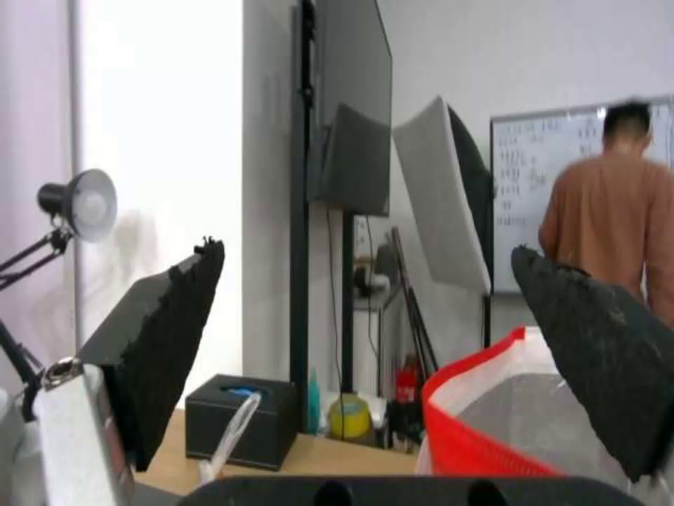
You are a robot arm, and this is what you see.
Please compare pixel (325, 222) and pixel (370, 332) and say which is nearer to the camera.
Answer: Pixel (325, 222), I think.
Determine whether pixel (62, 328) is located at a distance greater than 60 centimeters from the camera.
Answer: Yes.
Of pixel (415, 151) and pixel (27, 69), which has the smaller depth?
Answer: The closer one is pixel (27, 69).
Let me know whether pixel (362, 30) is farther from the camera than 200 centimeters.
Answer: No.
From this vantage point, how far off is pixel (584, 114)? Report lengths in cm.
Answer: Roughly 229 centimeters from the viewpoint.
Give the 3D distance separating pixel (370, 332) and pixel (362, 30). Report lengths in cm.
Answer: They're about 115 centimeters apart.
